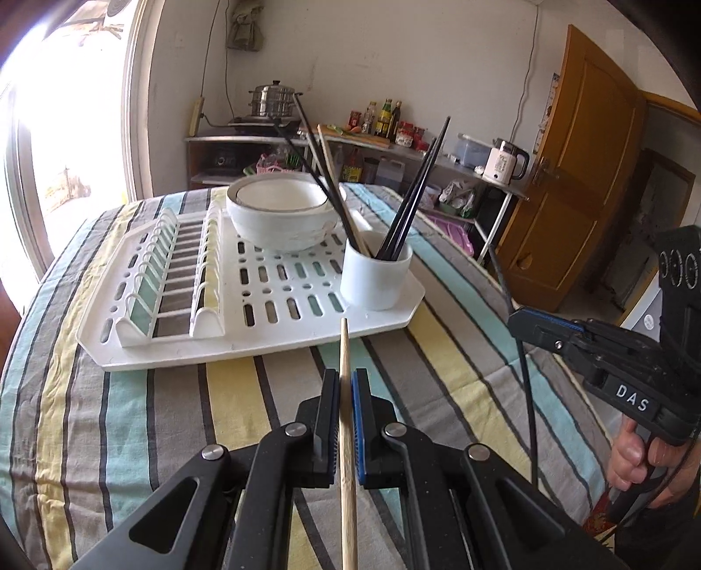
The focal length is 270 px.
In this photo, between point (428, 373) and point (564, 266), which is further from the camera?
point (564, 266)

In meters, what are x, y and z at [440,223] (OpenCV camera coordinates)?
(0.566, -0.505, 1.506)

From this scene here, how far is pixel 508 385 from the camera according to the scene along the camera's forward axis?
25.3 centimetres

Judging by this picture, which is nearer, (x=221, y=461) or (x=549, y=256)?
(x=221, y=461)

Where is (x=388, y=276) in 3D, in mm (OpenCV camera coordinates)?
(39, -30, 255)

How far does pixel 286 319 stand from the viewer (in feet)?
0.843

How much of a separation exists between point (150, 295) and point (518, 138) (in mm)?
1987

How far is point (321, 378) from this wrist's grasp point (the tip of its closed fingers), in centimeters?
10.1

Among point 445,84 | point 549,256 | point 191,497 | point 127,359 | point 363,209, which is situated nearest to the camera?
point 191,497

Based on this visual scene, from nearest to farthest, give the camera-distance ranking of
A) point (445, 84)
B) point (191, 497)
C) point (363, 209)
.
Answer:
1. point (191, 497)
2. point (363, 209)
3. point (445, 84)

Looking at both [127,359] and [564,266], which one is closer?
[127,359]

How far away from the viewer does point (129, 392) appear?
0.169 m

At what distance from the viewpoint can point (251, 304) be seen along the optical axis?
26.6 cm

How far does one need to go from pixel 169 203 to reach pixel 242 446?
477mm

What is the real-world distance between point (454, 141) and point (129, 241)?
5.629ft

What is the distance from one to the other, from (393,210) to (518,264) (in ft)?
4.500

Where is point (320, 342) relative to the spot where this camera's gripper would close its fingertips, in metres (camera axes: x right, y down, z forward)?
(-0.023, -0.003, 0.109)

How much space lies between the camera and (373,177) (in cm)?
149.0

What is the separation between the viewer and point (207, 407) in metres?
0.183

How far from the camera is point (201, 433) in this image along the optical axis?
166mm

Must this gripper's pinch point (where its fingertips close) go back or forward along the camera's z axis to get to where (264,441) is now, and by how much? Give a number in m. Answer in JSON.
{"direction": "back", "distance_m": 0.058}

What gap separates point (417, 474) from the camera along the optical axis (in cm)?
6.0

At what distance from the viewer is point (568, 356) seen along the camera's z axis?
4.47 inches

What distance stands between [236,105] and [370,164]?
99.4cm

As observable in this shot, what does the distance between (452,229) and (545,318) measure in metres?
1.521

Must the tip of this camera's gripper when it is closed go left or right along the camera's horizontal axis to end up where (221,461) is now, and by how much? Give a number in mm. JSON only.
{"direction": "left", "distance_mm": 36}

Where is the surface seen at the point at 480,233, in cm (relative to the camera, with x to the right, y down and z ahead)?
(79.5, -44.0, 142.3)
